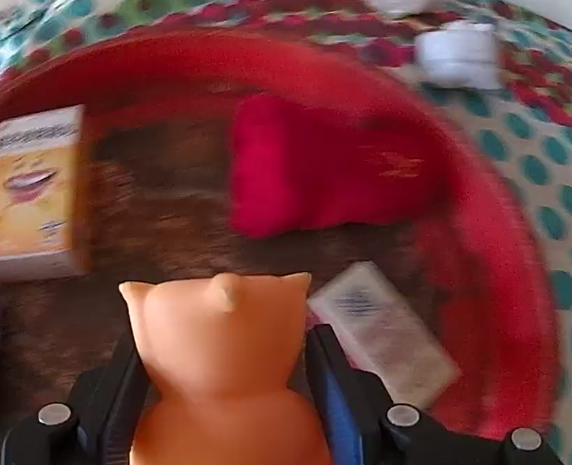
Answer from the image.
Prompt: How much further away from here is the round red tray at <500, 225> than the orange owl toy at <221, 406>?
Response: Approx. 100 millimeters.

Prompt: In this picture, how far from the camera is the point at <346, 258>?
Response: Approx. 207 millimeters.

Prompt: Judging by depth only, is the point at <405, 445> nearer to the viewer than the point at <416, 187>?
Response: Yes.

